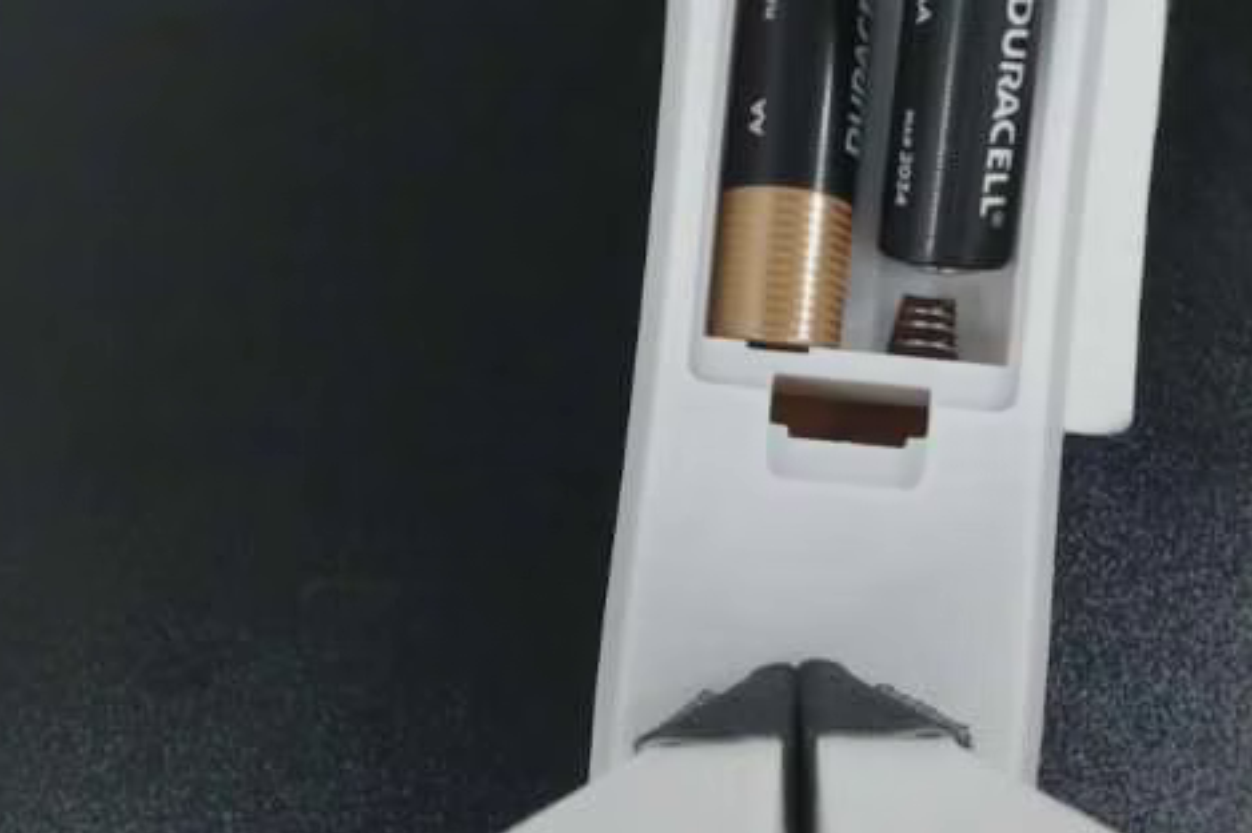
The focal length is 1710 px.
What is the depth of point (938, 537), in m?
0.164
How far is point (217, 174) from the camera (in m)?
0.187
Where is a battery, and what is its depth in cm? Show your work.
Position in the image: (970, 52)
Endpoints: (892, 125), (1028, 139)
Apparent span = sqrt((1028 - 892)^2 + (139 - 125)^2) = 137 px
Actual span ≈ 1.3 cm
Depth = focal length * actual span / apparent span = 1710 * 1.3 / 137 = 16.2 cm
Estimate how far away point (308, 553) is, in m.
0.189
